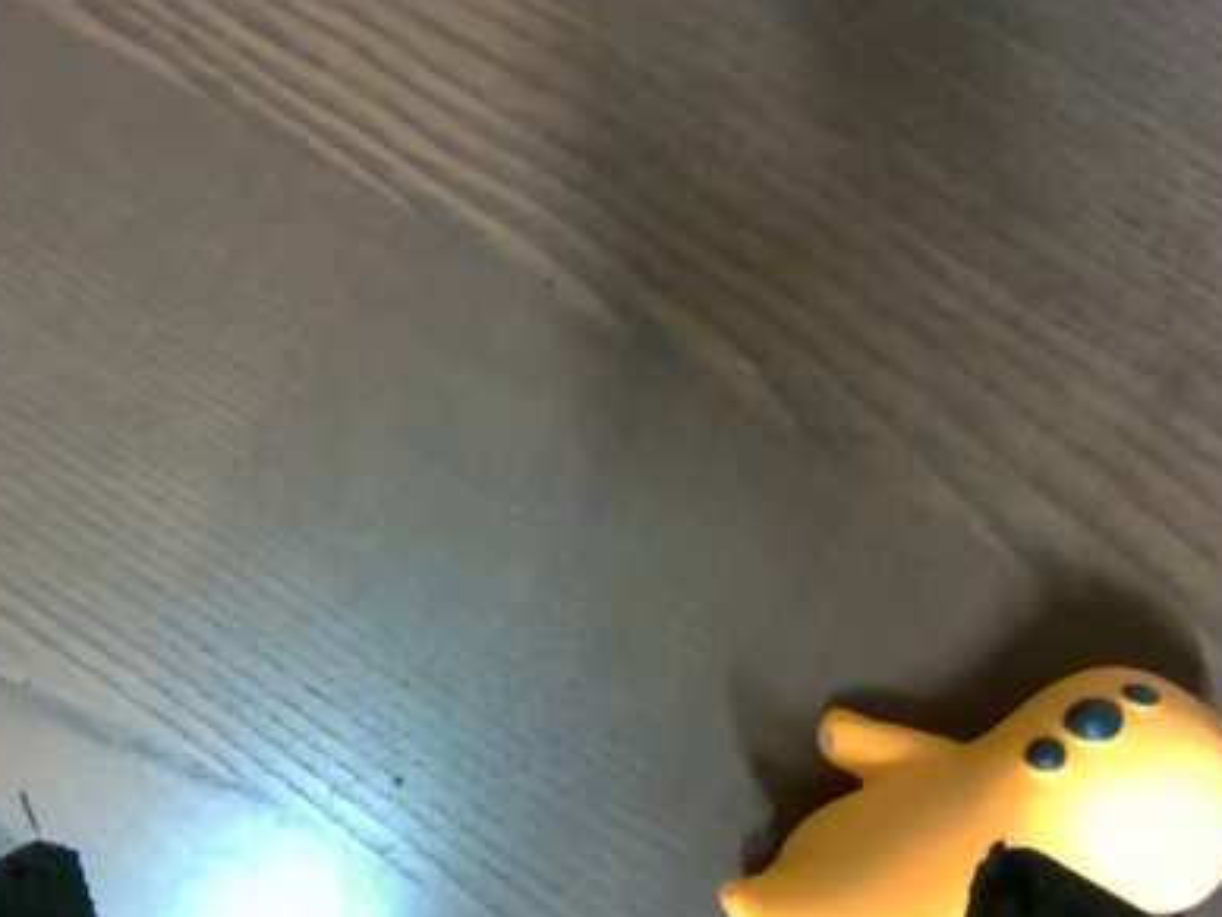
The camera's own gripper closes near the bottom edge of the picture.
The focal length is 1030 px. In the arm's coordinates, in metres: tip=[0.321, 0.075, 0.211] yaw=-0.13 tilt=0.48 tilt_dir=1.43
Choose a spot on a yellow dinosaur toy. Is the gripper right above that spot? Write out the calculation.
Yellow dinosaur toy: pixel (1110, 779)
Spot straight below the gripper: (507, 662)
Gap right in the image: about 0.153 m
Gap up in the image: about -0.022 m
Image right, in the arm's axes = (cos(yaw), sin(yaw)) = (cos(-0.13), sin(-0.13)) = (0.992, -0.130)
Image up, in the arm's axes = (-sin(yaw), cos(yaw)) = (0.130, 0.992)
Move = gap right * image right + gap up * image up = 0.153 * (0.992, -0.130) + (-0.022) * (0.130, 0.992) = (0.149, -0.042) m
New position = tip + move = (0.321, 0.075) + (0.149, -0.042) = (0.470, 0.033) m
Length of the move = sqrt(0.149^2 + (-0.042)^2) = 0.155 m
Lined up (within 0.02 m)? 0.155 >= 0.02, so no
